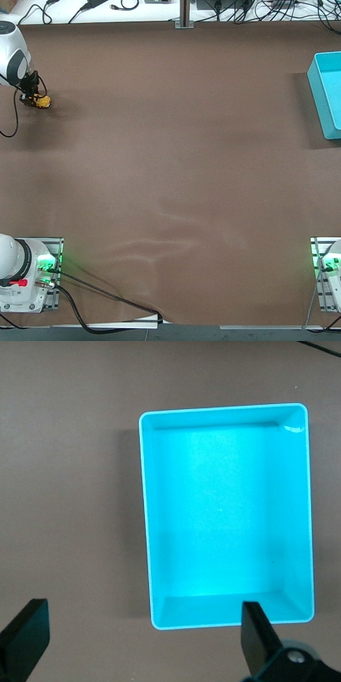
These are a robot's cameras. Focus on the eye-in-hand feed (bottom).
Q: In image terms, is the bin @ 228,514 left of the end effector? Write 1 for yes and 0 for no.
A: 0
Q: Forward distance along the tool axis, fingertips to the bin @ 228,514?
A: 40.5cm
